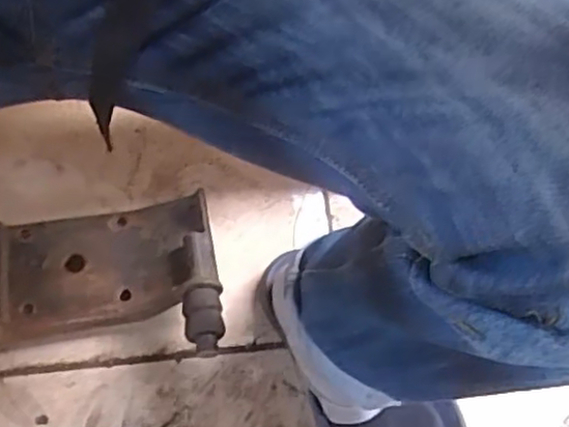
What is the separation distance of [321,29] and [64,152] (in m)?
0.47

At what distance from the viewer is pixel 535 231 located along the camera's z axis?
239mm

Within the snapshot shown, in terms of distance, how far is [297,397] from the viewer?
0.65m

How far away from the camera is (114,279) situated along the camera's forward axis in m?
0.66

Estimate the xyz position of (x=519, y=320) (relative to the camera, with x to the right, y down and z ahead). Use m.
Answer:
(0.086, 0.039, 0.271)

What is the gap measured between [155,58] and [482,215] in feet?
0.72

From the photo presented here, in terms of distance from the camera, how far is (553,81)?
0.24 meters

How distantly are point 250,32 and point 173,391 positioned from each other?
39.3cm

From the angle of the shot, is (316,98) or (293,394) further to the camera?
(293,394)

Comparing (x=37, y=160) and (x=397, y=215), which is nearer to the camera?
(x=397, y=215)

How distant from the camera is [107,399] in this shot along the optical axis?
64.9cm

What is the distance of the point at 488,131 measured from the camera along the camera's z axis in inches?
9.84

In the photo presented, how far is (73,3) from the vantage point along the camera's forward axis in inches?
16.33

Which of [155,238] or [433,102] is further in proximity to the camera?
[155,238]

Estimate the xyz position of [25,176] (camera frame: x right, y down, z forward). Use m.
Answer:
(-0.259, -0.037, 0.715)

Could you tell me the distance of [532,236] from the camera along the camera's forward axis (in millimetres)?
241

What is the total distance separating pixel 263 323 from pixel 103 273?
0.515ft

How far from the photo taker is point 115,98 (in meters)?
0.44

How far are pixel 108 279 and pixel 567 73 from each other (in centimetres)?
50.9

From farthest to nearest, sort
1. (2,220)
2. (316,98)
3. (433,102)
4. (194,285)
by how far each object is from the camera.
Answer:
1. (2,220)
2. (194,285)
3. (316,98)
4. (433,102)

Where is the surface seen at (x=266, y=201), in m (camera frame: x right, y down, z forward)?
(-0.018, -0.012, 0.717)

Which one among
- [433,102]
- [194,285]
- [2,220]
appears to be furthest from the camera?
[2,220]

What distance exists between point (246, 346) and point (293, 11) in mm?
401
